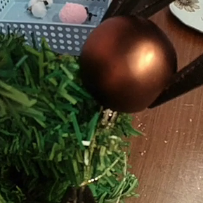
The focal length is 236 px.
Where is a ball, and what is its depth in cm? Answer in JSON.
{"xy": [128, 72], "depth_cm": 9.4}
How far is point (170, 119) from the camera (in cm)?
36.7
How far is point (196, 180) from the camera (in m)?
0.292
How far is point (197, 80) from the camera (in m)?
0.088
